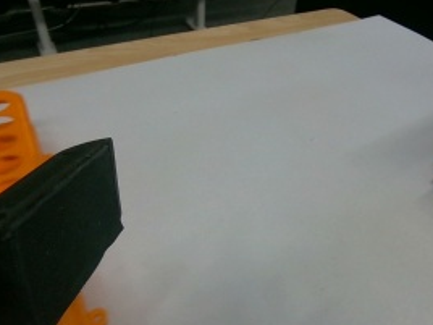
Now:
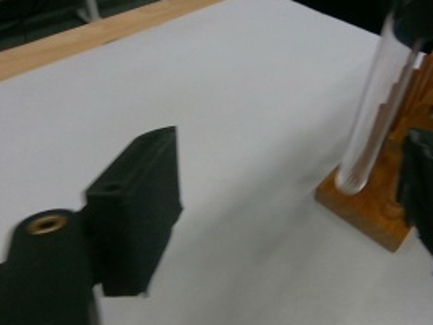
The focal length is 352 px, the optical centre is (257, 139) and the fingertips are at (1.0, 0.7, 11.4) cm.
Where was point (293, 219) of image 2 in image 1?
[413, 201]
